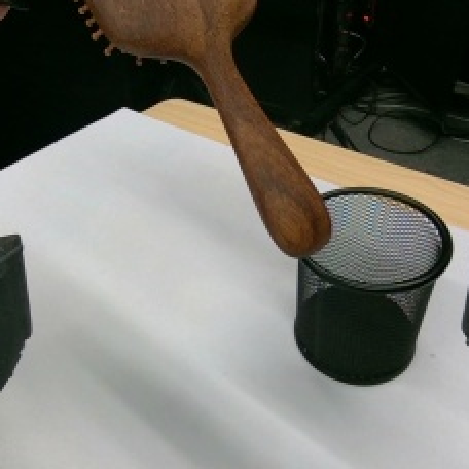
### To drag a selection box from the center of the wooden hairbrush to the center of the cup in top-origin pixel coordinates, would the y displacement be positive or negative?
Options: negative | positive
positive

### To get the cup out of the picture by the longest sideways route, do I slide it right or left?
Options: right | left
left

### Making a two-panel strip of the cup and the wooden hairbrush arranged as they are in the photo, which panel goes on the right, the cup or the wooden hairbrush?
Options: the wooden hairbrush | the cup
the cup

